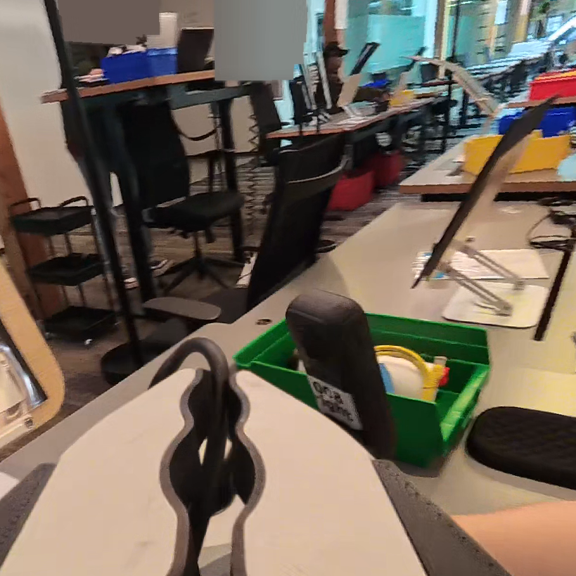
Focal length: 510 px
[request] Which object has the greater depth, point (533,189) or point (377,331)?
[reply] Point (533,189)
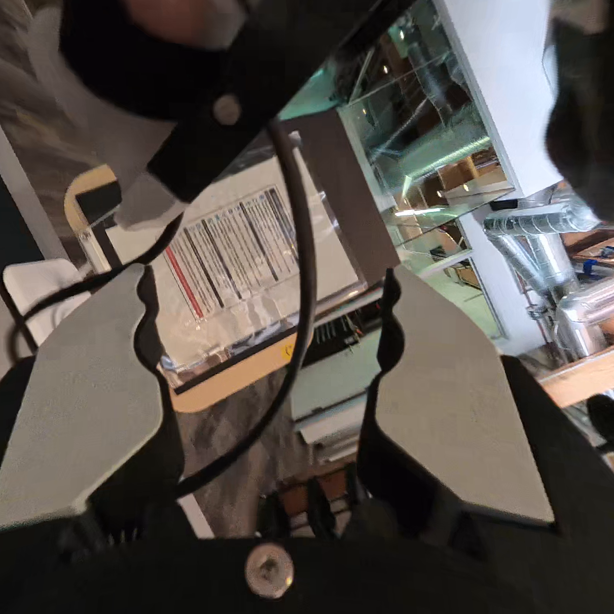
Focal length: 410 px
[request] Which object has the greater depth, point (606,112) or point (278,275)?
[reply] Point (278,275)
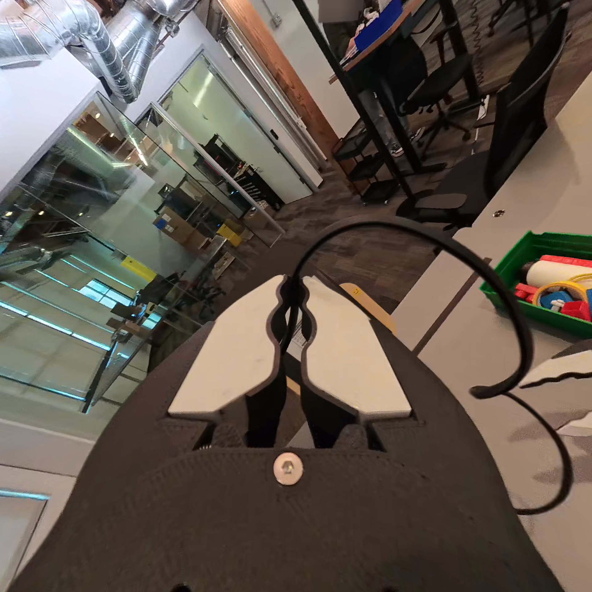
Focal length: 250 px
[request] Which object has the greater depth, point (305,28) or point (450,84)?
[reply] Point (305,28)
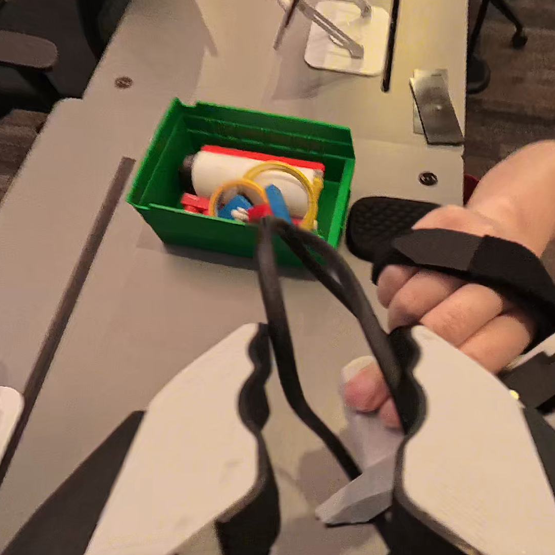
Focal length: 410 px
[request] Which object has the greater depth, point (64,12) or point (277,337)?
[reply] Point (64,12)
